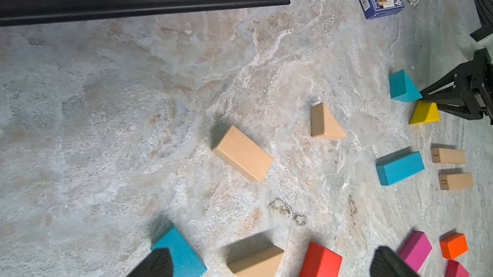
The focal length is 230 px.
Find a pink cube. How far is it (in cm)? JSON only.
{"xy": [414, 253], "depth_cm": 33.8}
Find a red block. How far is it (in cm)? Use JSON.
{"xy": [319, 273], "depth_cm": 25.8}
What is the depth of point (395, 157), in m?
0.38
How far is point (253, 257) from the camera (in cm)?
24.7
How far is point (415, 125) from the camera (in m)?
0.41
